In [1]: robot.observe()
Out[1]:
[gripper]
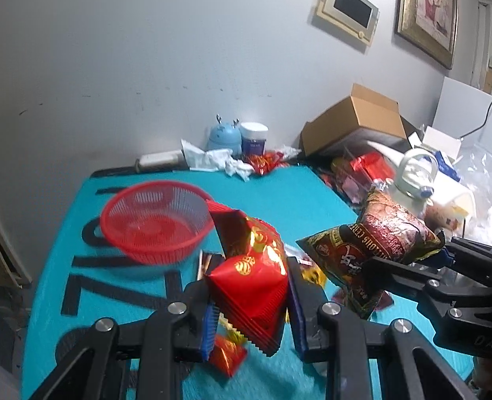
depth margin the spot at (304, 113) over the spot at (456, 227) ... 295 mm
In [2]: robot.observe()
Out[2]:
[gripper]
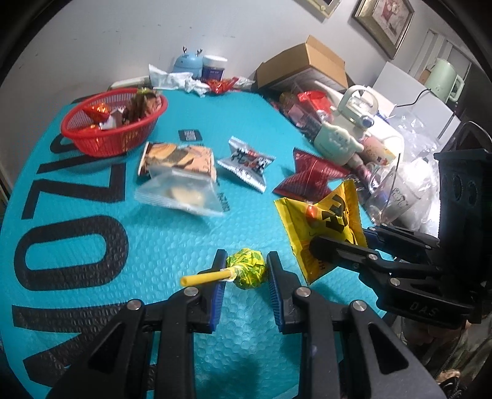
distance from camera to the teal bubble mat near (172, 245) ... 180 mm
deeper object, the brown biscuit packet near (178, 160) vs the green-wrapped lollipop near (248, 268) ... the brown biscuit packet
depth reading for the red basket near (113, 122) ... 223 mm
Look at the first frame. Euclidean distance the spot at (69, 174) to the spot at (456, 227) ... 1006 mm
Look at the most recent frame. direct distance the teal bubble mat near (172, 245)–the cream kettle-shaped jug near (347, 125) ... 376 mm
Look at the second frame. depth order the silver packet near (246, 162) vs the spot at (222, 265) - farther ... the silver packet near (246, 162)
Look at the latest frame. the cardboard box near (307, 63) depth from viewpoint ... 382 mm
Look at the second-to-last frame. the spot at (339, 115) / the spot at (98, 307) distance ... 643 mm
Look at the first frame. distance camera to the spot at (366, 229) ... 141 mm
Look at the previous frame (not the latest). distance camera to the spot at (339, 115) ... 567 mm
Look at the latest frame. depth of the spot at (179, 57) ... 376 mm
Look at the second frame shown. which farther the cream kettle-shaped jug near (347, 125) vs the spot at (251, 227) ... the cream kettle-shaped jug near (347, 125)
